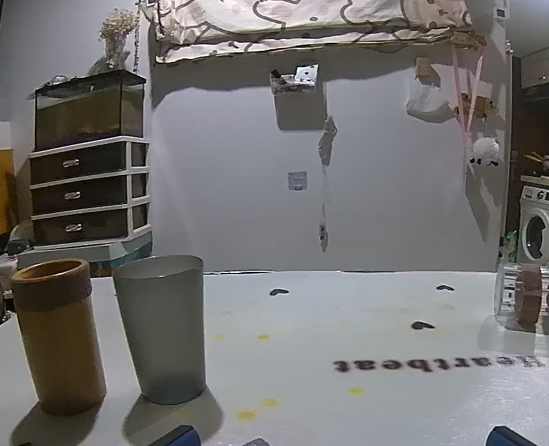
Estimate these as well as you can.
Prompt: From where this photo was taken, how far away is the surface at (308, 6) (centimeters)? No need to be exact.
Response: 120

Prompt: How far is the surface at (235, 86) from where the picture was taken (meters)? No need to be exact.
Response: 1.29

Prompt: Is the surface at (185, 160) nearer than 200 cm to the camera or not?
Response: Yes

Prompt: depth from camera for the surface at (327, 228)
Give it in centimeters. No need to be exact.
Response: 133

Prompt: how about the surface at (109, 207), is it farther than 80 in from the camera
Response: No

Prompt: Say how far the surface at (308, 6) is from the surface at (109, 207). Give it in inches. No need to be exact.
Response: 32

